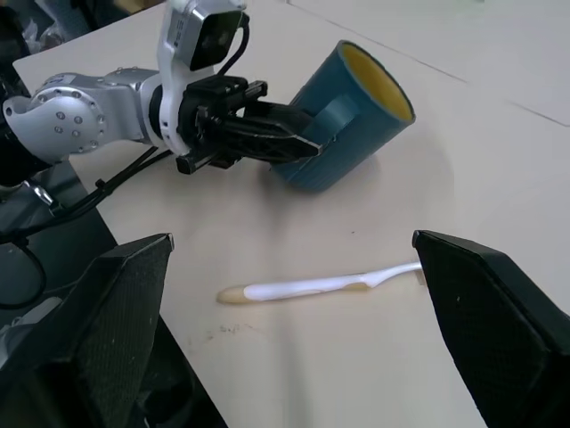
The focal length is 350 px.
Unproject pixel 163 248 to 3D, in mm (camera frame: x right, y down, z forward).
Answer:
(-32, 9, 97)

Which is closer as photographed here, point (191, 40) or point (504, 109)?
point (191, 40)

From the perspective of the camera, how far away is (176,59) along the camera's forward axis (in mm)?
233

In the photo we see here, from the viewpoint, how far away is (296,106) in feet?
0.917

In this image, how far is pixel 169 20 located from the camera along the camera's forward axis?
21.9 centimetres

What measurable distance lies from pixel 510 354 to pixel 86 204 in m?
0.333

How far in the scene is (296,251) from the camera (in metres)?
0.294

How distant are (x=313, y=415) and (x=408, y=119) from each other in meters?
0.220

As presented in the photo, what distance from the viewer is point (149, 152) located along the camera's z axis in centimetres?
35.0

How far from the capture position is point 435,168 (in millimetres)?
331

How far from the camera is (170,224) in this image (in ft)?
1.072

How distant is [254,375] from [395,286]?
121 millimetres

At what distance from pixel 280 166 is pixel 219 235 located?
82mm

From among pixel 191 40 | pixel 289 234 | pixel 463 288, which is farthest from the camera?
pixel 289 234

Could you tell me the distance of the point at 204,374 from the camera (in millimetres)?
241

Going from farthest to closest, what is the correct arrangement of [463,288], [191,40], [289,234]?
[289,234]
[191,40]
[463,288]

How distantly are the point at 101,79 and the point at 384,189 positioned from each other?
25.3cm

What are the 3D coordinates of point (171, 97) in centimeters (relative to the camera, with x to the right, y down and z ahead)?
(-7.5, -8.0, 24.2)

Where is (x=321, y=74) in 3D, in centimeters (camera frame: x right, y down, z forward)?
(3.1, -10.4, 26.3)

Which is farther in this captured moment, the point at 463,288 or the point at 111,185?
the point at 111,185

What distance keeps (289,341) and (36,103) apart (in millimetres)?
252

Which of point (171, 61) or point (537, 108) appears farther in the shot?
point (537, 108)

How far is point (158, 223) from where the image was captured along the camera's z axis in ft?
1.074
